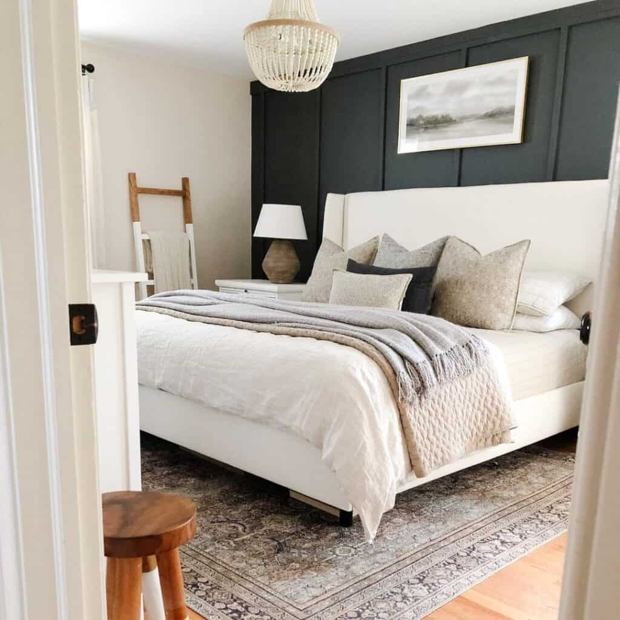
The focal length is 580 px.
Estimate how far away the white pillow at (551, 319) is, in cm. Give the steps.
Edges: (510, 328), (581, 320)
Actual size ≈ 36.6 cm
Size in the image = √((581 − 510)² + (328 − 320)²) = 71 px
Depth = focal length × actual size / size in the image = 580 × 36.6 / 71 = 299.0 cm
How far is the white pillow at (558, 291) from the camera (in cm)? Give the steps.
Edges: (520, 281), (589, 283)
Actual size ≈ 35.6 cm
Size in the image = √((589 − 520)² + (283 − 281)²) = 69 px
Depth = focal length × actual size / size in the image = 580 × 35.6 / 69 = 299.2 cm
